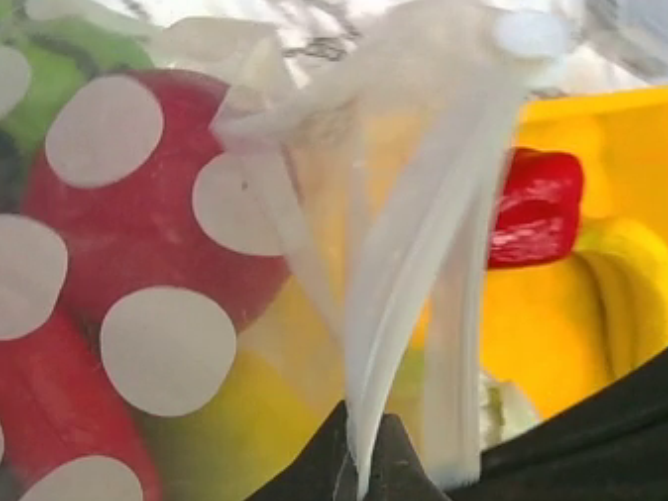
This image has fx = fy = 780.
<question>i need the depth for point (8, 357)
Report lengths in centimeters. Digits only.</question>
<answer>19.9</answer>
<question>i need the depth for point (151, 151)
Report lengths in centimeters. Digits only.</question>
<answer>22.3</answer>
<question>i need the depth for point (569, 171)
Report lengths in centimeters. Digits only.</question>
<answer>45.6</answer>
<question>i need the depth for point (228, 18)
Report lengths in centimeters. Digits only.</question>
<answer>37.5</answer>
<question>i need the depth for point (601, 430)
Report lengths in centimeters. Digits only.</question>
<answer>15.9</answer>
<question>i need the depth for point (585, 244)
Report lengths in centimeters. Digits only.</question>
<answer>53.2</answer>
